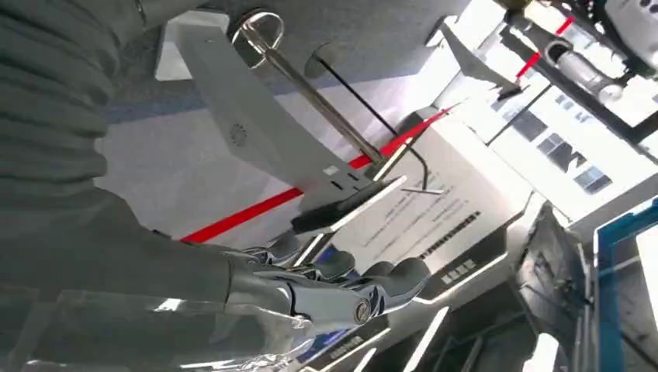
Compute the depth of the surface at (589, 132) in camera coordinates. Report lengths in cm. ~479.6 centimetres.
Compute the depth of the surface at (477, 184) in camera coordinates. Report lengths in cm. ~503.0 centimetres.
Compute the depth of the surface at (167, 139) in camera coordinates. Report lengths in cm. ~179.1 centimetres.
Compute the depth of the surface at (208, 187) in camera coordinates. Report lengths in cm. ~248.1 centimetres.
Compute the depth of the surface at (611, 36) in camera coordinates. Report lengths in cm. ~136.1 centimetres.
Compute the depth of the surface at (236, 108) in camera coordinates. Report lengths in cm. ~120.2 centimetres.
